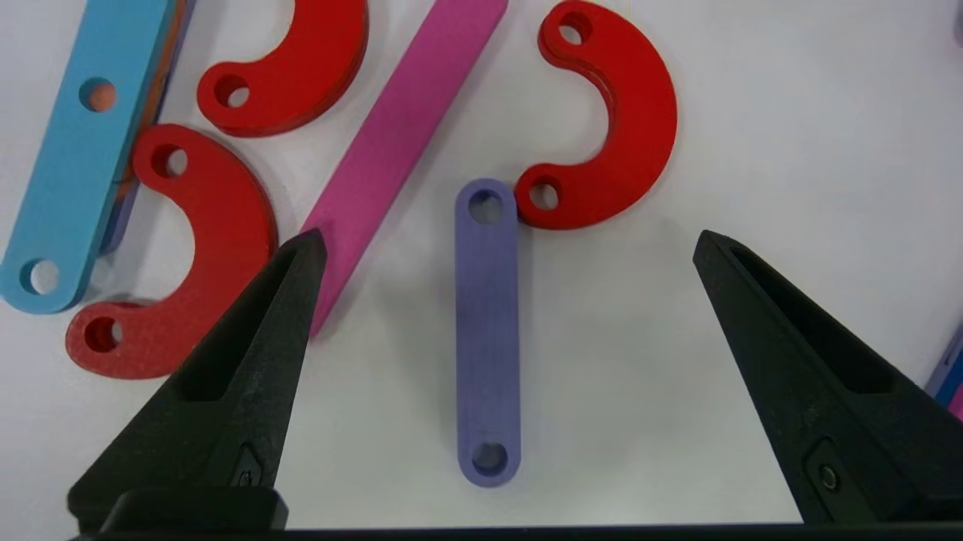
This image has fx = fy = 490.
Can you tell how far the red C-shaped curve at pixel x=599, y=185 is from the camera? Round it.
14cm
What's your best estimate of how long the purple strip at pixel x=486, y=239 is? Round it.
9cm
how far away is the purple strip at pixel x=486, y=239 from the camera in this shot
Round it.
14cm
